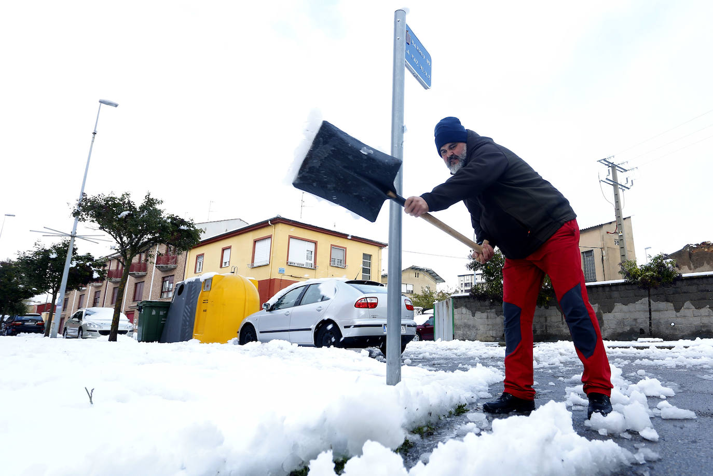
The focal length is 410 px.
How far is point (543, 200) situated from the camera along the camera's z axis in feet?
7.77

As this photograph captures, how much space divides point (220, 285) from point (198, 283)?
0.75 meters

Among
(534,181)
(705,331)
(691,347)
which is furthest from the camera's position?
(705,331)

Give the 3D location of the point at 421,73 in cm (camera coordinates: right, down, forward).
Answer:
(50, -128, 321)

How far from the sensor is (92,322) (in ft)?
54.9

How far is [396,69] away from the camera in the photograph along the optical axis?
9.39ft

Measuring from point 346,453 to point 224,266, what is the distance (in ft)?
84.1

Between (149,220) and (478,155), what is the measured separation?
48.4ft

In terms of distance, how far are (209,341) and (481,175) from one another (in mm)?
7590

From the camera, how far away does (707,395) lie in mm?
2609

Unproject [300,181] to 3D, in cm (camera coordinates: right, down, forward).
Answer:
(-31, -31, 226)

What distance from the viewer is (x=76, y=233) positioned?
61.2ft

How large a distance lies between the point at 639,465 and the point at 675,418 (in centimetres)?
87

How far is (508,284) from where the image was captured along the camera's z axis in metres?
2.62

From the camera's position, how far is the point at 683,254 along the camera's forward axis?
2088 centimetres

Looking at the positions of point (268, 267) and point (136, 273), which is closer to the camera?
point (268, 267)

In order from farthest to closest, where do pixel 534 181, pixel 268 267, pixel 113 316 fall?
1. pixel 268 267
2. pixel 113 316
3. pixel 534 181

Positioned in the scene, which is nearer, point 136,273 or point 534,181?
point 534,181

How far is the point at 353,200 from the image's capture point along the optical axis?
2348 mm

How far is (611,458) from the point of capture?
1.39 metres

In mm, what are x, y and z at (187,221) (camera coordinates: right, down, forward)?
(-6584, -635, 16047)

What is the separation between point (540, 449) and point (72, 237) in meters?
21.7
